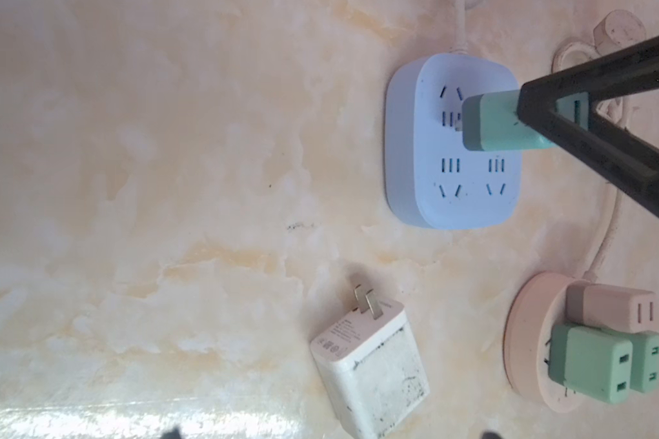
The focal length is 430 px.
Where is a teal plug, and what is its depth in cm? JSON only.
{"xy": [590, 354], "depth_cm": 29.9}
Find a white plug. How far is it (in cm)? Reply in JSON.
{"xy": [366, 354], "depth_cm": 23.1}
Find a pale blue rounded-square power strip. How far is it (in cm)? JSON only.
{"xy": [453, 188], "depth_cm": 25.9}
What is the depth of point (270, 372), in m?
0.237
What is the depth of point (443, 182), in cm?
25.4
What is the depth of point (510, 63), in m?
0.326
